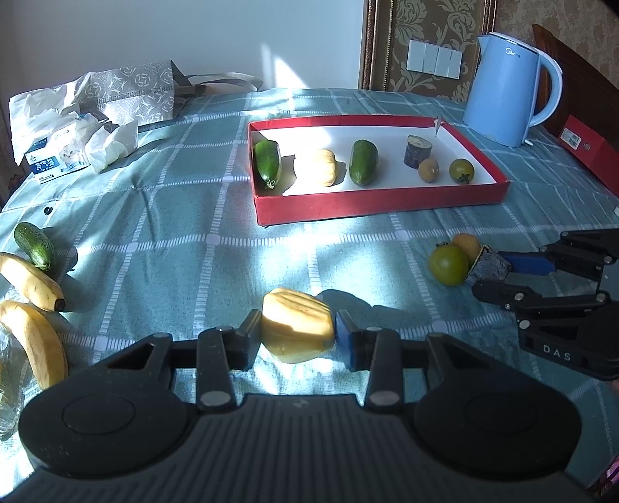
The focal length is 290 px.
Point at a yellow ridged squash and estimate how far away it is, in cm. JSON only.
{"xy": [295, 327], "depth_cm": 13.8}
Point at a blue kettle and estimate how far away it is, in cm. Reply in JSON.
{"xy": [507, 85], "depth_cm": 39.3}
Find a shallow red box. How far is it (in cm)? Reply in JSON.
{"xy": [371, 201], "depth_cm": 27.2}
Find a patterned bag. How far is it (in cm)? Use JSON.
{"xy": [131, 92], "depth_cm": 42.0}
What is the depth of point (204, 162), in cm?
36.0
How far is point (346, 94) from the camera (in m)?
0.57
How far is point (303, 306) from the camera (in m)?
0.14
